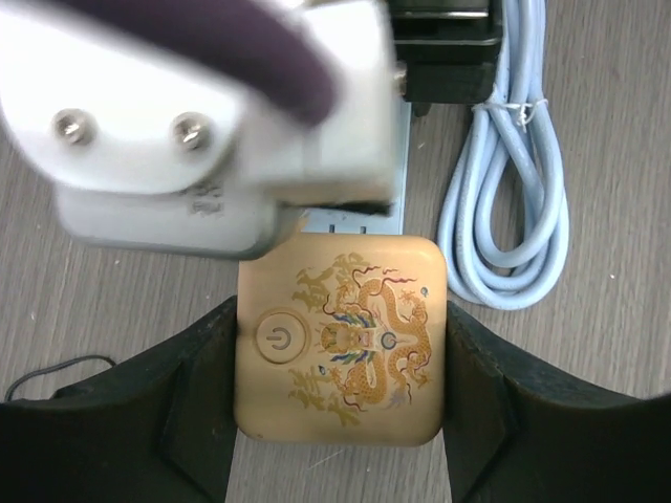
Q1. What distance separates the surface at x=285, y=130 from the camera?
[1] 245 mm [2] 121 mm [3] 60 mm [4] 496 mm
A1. [3] 60 mm

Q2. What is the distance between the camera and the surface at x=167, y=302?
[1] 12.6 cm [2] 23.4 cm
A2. [2] 23.4 cm

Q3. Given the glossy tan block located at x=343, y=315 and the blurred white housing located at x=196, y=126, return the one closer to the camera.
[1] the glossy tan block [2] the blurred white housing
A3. [2] the blurred white housing

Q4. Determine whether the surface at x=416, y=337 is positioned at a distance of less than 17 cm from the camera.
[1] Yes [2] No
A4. [1] Yes

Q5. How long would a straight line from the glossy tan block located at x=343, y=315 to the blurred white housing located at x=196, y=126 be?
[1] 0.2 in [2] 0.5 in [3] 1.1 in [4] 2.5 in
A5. [4] 2.5 in

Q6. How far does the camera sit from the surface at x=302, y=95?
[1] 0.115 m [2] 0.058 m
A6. [2] 0.058 m

